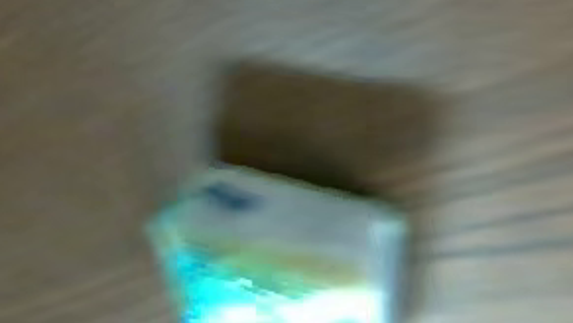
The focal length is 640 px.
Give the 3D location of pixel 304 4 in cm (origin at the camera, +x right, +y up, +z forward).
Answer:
(0.4, 3.0, 12.4)

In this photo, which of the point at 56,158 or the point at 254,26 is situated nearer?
the point at 254,26

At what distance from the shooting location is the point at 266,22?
130 millimetres

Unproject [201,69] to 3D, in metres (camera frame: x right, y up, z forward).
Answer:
(-0.018, 0.020, 0.146)

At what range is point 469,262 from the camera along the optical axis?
15.6 centimetres

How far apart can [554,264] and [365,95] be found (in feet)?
0.203

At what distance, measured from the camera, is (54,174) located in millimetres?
197

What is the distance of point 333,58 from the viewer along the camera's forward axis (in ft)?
0.425

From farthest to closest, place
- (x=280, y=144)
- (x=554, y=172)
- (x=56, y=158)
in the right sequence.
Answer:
(x=56, y=158) > (x=280, y=144) > (x=554, y=172)

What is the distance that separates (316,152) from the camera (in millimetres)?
150

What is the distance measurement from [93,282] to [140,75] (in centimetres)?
10.9

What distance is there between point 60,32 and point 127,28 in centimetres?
2.0

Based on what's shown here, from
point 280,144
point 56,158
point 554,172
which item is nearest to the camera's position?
point 554,172

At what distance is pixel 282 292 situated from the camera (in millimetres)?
140

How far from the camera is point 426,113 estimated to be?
13.0 cm

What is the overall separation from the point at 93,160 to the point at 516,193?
115mm

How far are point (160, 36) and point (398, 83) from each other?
0.176 ft

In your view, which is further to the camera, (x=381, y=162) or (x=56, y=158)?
(x=56, y=158)

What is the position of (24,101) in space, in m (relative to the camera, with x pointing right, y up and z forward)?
(-0.068, 0.016, 0.178)

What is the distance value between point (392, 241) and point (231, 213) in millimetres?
42

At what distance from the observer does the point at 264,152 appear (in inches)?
6.16

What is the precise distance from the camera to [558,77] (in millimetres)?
113
